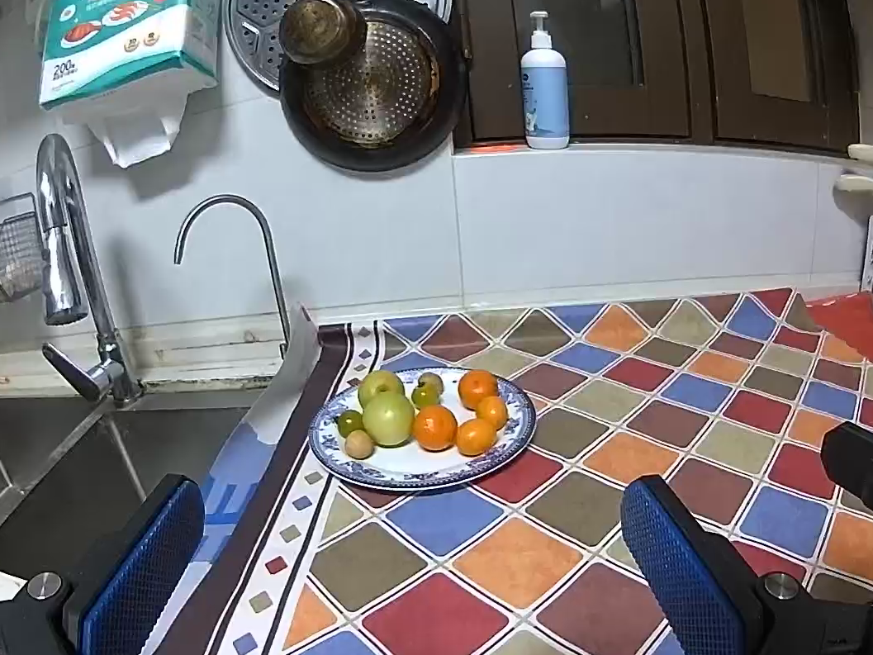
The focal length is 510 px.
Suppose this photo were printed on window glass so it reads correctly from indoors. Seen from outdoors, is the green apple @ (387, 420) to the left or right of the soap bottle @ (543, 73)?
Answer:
right
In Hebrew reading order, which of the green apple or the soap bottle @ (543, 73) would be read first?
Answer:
the soap bottle
